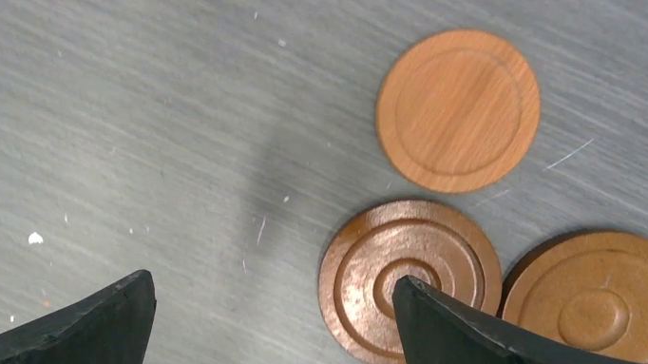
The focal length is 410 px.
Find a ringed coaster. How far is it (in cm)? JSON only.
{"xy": [458, 108], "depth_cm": 22.9}
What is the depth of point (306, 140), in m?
0.247
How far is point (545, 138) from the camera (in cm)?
23.4
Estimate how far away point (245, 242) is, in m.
0.262
